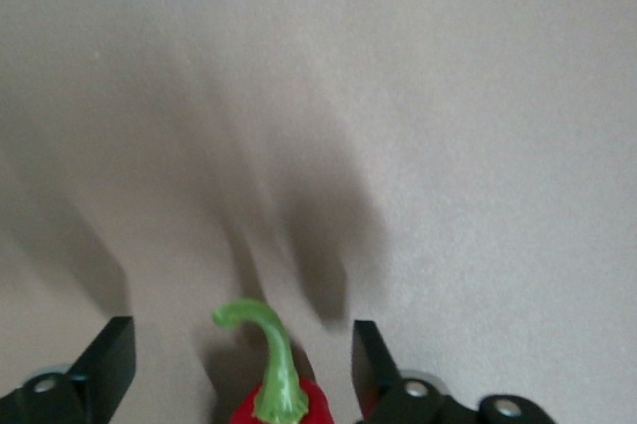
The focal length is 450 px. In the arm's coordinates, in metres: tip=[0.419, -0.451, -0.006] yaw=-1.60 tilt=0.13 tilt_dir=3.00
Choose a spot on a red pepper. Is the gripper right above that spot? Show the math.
Red pepper: pixel (283, 423)
Where the gripper would land: (241, 360)
Error right in the picture ≈ 0.015 m
Error up in the picture ≈ -0.003 m
Picture right, in the arm's axes = (cos(yaw), sin(yaw)) = (cos(-1.60), sin(-1.60)) = (-0.029, -1.000)
Picture up, in the arm's axes = (-sin(yaw), cos(yaw)) = (1.000, -0.029)
Move = error right × picture right + error up × picture up = 0.015 × (-0.029, -1.000) + (-0.003) × (1.000, -0.029) = (-0.003, -0.015) m
New position = tip + move = (0.419, -0.451) + (-0.003, -0.015) = (0.416, -0.466) m
Distance to move = √((-0.003)² + (-0.015)²) = 0.015 m
Lined up (within 0.02 m)? 0.015 < 0.02, so yes
